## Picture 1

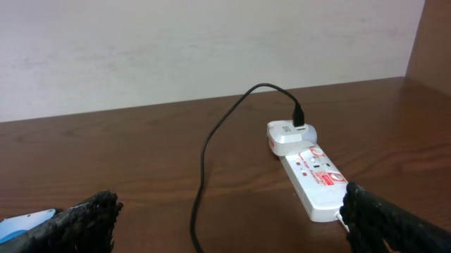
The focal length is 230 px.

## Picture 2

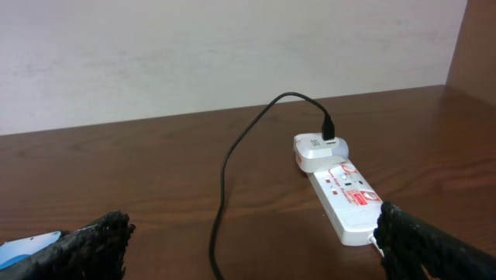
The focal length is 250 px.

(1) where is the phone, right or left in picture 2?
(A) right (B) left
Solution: B
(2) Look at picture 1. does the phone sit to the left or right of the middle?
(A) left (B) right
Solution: A
